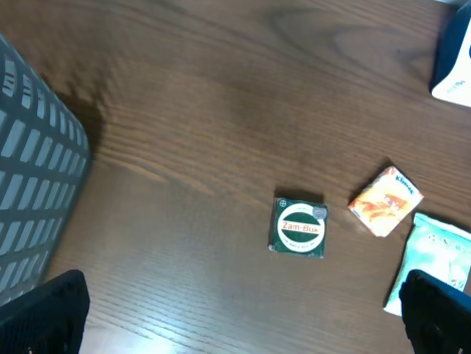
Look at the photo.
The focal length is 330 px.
- Tell me how far into the scene the pale green packet at (x=441, y=244) sits, measured from the camera. [cm] Digits only.
= 39.0
- From the wrist camera, does the orange packet at (x=390, y=198) show up left or right of the gripper?
= right
- What left-right shift would put the TCP in line with the grey basket at (x=5, y=157), in cm?
= 15.3 left
